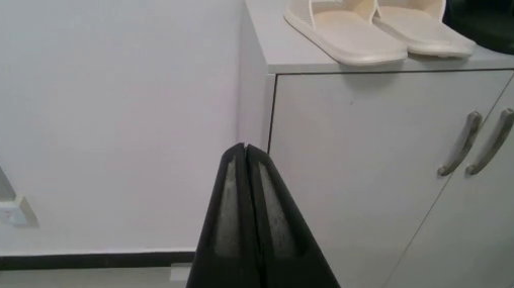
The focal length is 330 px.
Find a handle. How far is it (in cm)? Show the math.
Location: (508, 114)
Endpoints: (473, 174), (513, 110)
Size in the image = sqrt((513 - 473)**2 + (174 - 110)**2) = 75 px
True size ~ 7.8 cm
Depth = focal length * true size / size in the image = 330 * 7.8 / 75 = 34.3 cm
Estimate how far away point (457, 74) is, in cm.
30.0
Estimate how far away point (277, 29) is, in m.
0.348
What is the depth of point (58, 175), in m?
0.667
